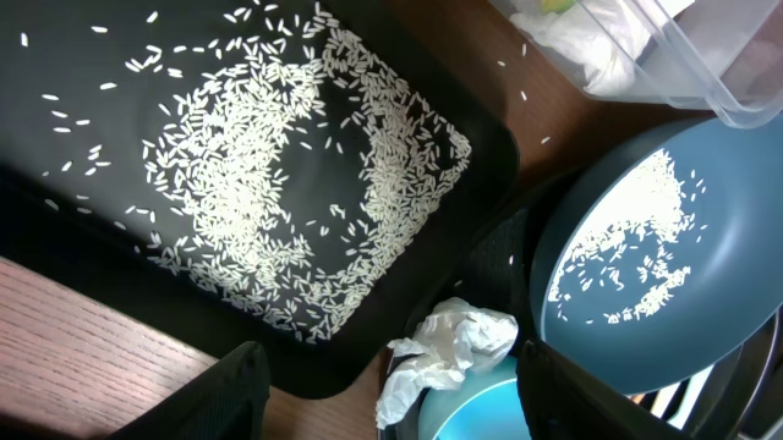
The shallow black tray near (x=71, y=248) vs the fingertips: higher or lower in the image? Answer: Higher.
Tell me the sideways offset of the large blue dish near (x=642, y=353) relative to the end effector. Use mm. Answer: 191 mm right.
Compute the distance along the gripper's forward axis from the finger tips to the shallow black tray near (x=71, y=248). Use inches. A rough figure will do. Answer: 4 in.
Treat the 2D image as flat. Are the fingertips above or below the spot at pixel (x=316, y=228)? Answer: Below.
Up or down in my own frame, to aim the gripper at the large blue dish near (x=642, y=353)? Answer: Down.
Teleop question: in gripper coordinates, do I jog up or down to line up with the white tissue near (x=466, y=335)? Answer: Down.
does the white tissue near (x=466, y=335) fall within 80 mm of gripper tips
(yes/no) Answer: No.
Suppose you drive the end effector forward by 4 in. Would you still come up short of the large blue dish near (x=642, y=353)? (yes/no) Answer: Yes.
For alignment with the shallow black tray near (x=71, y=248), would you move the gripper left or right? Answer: Left.
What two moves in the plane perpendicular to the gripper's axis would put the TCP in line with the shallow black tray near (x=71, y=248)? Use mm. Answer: 160 mm left, then 26 mm down.
